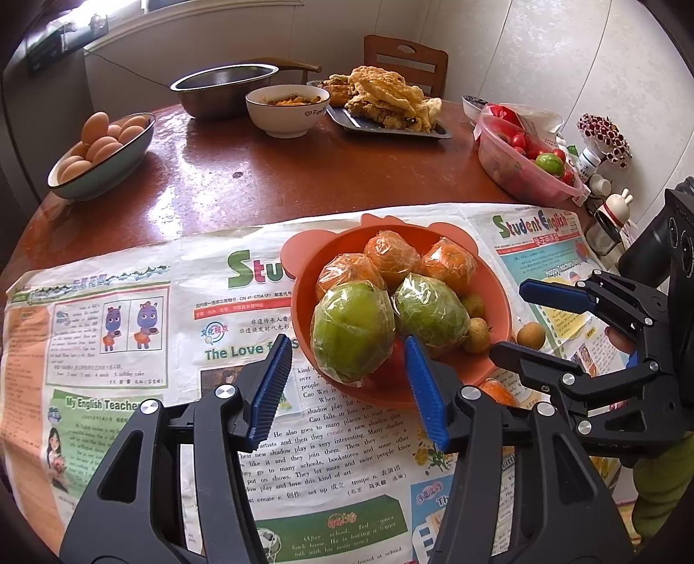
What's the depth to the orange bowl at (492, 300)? 7.4 inches
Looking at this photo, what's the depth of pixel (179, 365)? 5.6 inches
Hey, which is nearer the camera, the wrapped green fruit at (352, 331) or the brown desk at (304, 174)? The wrapped green fruit
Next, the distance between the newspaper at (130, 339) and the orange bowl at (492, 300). 10.8 inches
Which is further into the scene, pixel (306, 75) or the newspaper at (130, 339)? Pixel (306, 75)
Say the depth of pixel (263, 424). 2.9 inches
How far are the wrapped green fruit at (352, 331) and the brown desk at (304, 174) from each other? 8.5 inches
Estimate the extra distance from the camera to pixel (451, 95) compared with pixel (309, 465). 32.3 inches
